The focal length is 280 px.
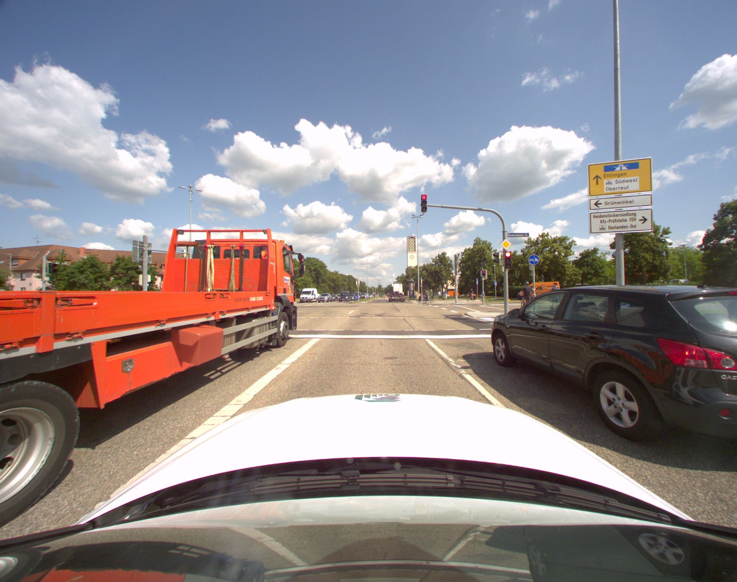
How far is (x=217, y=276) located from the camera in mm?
6659

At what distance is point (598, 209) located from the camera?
32.9 feet

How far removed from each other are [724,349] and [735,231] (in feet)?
175

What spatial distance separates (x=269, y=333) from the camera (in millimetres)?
6215

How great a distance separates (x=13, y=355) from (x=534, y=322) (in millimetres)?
5821

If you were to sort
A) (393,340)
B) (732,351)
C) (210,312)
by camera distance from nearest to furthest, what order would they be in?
(732,351)
(210,312)
(393,340)

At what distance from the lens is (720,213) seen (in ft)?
114

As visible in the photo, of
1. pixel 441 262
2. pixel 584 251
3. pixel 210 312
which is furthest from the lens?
pixel 441 262

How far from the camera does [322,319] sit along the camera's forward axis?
1430 cm

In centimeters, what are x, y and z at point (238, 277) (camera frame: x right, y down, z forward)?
(-328, -28, 667)

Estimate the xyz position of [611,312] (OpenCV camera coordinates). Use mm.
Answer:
(2707, 258, 3141)

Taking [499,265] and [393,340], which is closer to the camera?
[393,340]

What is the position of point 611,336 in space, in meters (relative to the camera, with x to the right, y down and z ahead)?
(2.55, 0.50, 2.95)

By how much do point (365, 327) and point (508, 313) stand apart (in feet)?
22.4

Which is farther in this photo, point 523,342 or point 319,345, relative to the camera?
point 319,345

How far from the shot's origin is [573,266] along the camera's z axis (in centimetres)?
3709

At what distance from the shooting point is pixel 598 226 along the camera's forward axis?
32.8 feet

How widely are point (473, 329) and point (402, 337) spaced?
10.7 feet

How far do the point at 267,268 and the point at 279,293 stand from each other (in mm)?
906

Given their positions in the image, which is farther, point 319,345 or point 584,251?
point 584,251

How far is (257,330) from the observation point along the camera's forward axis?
5.78 meters

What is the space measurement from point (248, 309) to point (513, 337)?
192 inches

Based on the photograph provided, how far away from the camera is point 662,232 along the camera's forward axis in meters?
36.3
